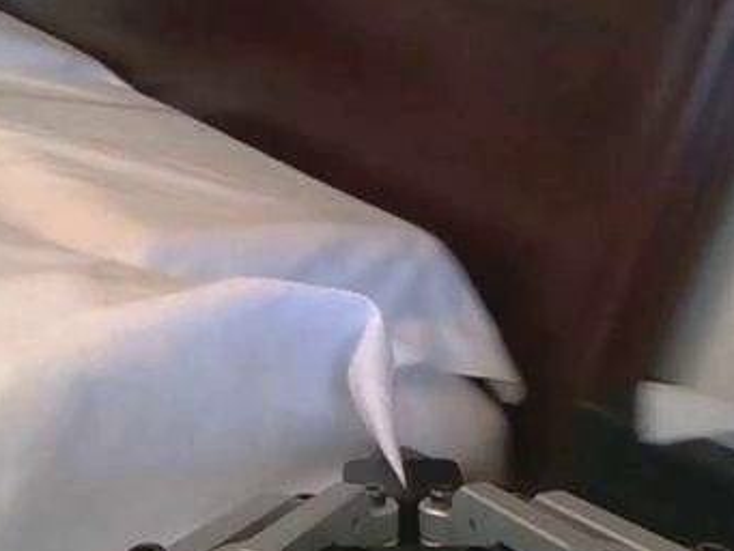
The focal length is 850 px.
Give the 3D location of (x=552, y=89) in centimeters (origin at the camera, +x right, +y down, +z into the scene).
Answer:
(18.0, -18.2, 82.5)

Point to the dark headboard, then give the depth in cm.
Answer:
[388,16], 98.8 cm

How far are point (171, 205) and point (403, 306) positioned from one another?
8.57 inches

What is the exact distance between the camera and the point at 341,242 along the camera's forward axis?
2.292 feet

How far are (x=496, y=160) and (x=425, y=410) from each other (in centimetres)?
28.8

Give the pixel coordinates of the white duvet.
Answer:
(371, 371)

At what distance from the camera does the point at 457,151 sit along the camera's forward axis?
913 mm

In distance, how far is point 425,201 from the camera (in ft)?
3.097

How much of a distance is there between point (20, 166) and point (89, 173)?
0.188 ft

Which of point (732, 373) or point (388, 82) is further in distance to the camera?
point (388, 82)

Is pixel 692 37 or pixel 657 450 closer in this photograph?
pixel 657 450

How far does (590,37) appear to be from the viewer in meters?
0.794

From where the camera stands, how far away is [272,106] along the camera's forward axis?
114.5 centimetres

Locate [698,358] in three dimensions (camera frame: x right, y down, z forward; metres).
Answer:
(0.294, 0.074, 0.752)

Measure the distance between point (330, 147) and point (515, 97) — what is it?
0.932 ft

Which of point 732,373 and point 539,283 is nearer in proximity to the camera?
point 732,373

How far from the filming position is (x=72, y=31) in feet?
5.185

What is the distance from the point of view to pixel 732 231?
2.405ft

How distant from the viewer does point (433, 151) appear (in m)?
0.936
